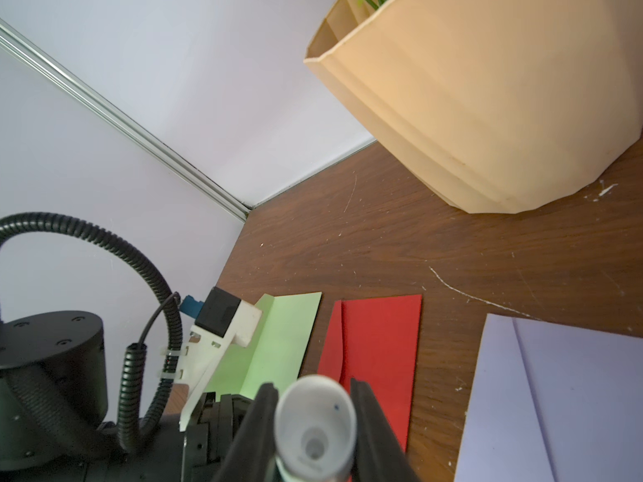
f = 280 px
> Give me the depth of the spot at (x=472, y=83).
The z-distance from the camera to the spot at (x=472, y=83) is 6.2 inches.
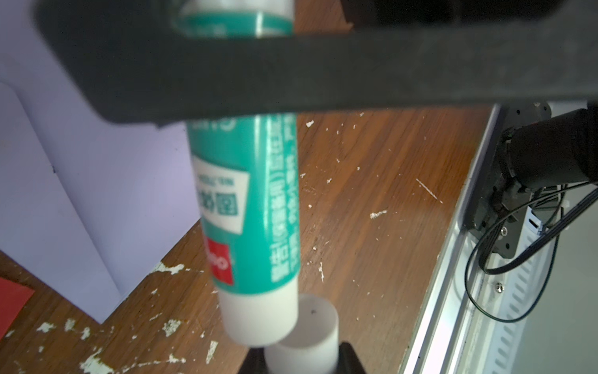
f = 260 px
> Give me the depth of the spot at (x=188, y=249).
The z-distance from the camera to the spot at (x=188, y=249) is 6.5 inches.
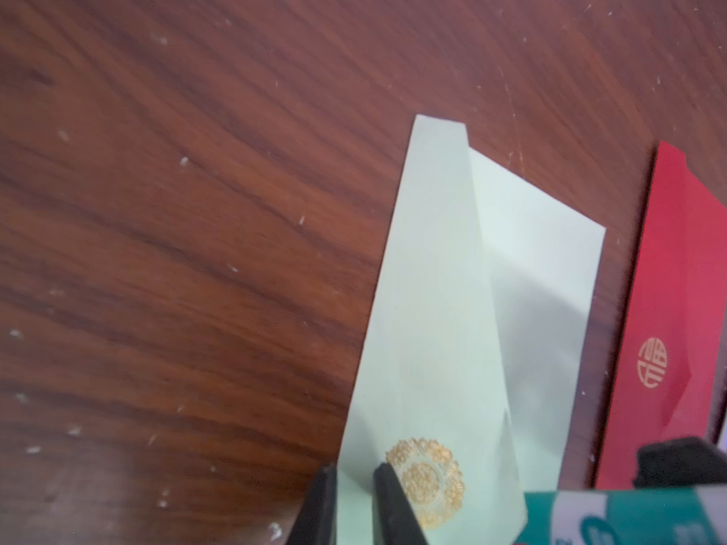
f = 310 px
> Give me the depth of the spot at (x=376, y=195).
The z-distance from the camera to the spot at (x=376, y=195) is 4.1 inches.
